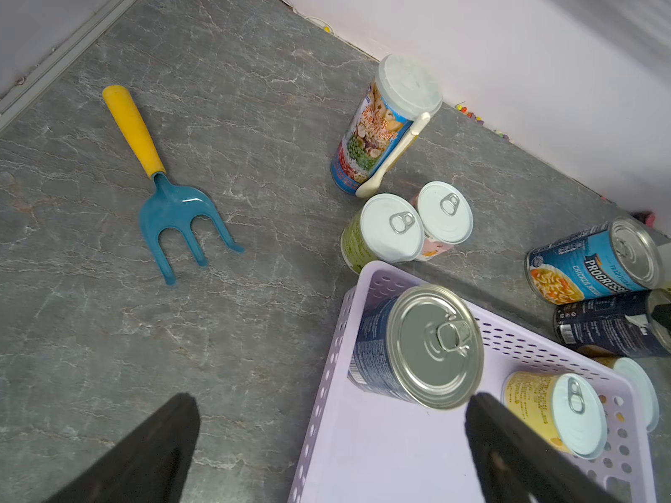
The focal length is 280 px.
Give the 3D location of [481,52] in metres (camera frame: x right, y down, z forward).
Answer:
(0.228, -0.293, 0.445)

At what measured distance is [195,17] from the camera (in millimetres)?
373

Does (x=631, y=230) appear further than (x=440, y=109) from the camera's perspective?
No

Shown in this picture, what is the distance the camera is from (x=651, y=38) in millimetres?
386

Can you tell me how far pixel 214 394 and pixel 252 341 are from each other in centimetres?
5.3

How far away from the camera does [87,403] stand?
22.4 cm

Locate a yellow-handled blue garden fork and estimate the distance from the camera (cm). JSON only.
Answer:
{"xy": [171, 208], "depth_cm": 28.2}

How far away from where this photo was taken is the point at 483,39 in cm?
43.1

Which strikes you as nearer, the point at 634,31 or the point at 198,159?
the point at 198,159

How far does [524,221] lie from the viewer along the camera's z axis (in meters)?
0.467

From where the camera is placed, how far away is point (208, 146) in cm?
32.5

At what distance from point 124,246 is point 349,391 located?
26.0cm

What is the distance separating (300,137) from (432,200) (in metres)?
0.185

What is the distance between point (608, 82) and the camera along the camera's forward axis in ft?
1.429

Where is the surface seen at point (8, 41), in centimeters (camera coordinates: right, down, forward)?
(-34.6, -20.8, 28.4)

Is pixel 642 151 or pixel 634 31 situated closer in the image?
pixel 634 31

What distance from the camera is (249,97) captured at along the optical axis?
0.364 meters

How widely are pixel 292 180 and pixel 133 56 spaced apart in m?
0.233
